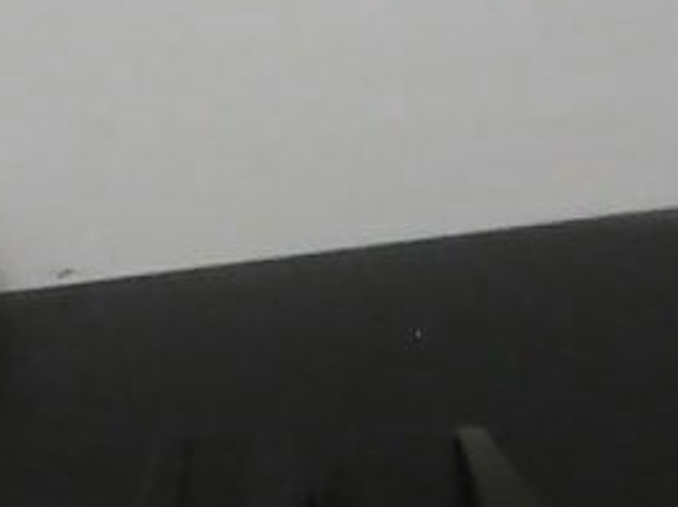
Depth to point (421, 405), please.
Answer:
approximately 68.2 centimetres
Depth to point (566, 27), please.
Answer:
approximately 82.0 centimetres
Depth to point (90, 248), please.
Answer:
approximately 86.7 centimetres
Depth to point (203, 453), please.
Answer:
approximately 11.9 centimetres
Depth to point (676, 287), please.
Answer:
approximately 76.7 centimetres
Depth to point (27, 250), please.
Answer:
approximately 86.5 centimetres
